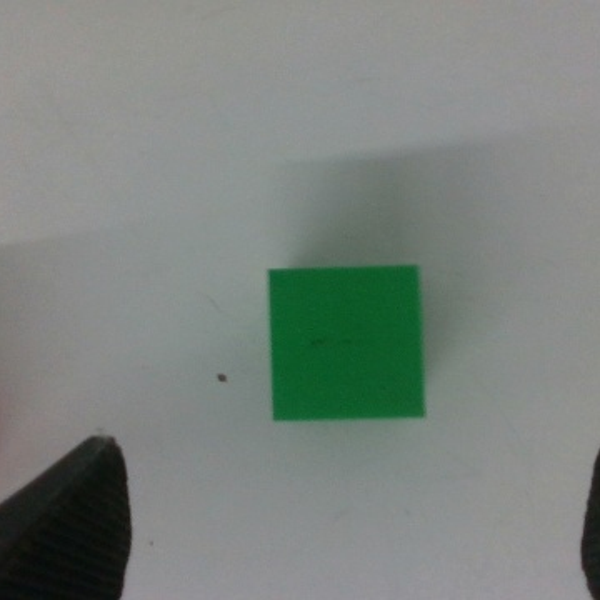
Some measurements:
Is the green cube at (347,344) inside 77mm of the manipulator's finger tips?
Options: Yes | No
No
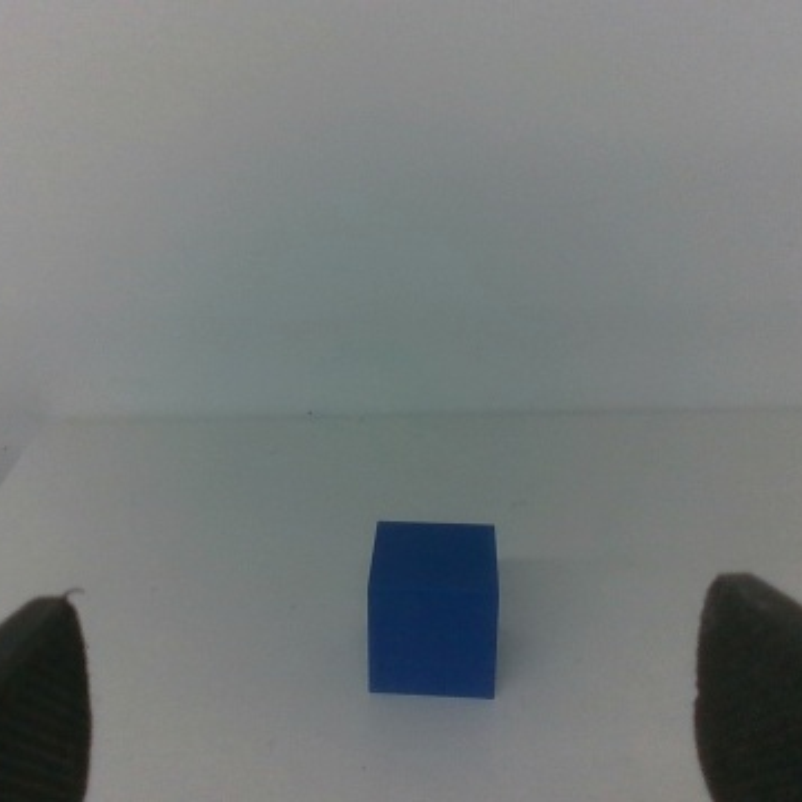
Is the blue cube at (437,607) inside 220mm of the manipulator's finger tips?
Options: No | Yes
No
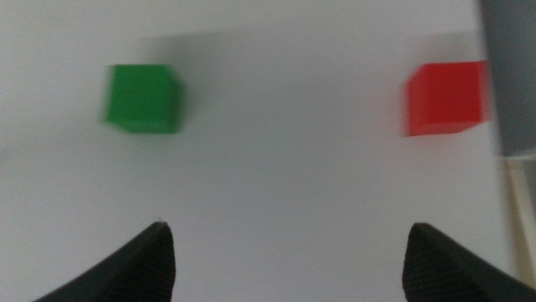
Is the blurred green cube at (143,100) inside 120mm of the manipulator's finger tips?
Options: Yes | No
No
